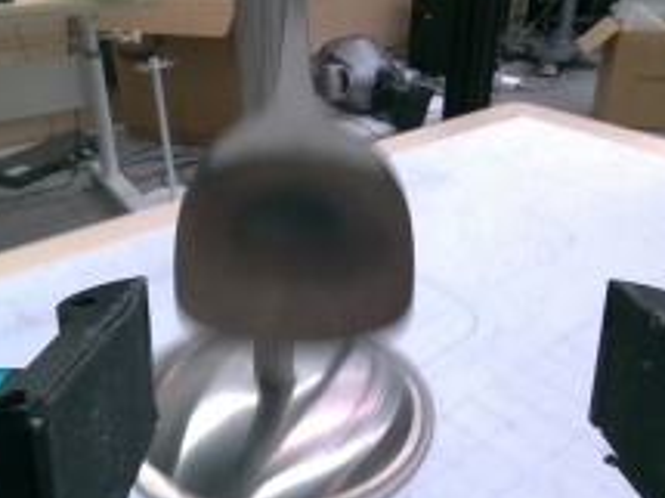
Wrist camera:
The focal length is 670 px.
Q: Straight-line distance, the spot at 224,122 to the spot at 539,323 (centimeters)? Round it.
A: 217 centimeters.
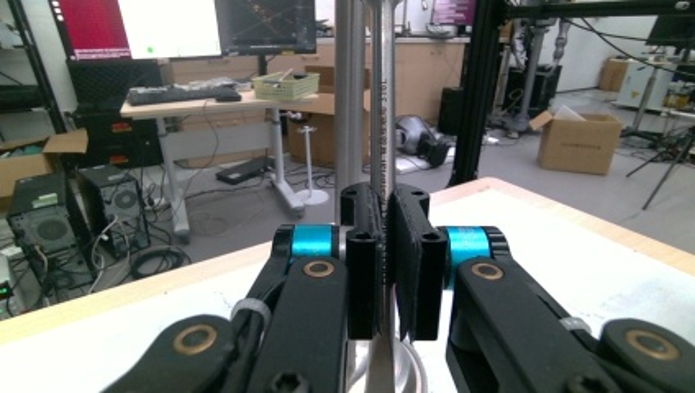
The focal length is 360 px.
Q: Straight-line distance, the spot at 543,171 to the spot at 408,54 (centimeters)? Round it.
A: 149 centimeters.
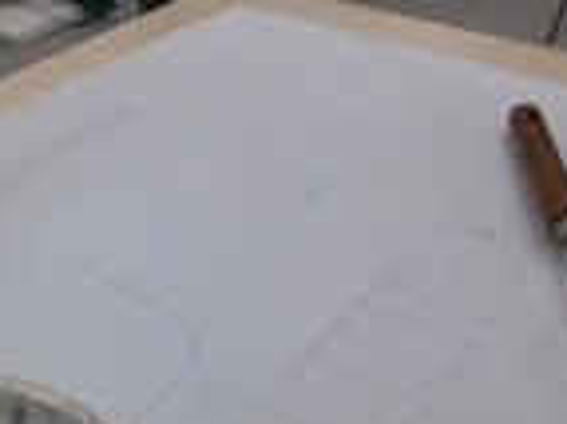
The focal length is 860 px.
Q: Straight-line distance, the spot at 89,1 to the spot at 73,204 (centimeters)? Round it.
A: 216 centimeters.
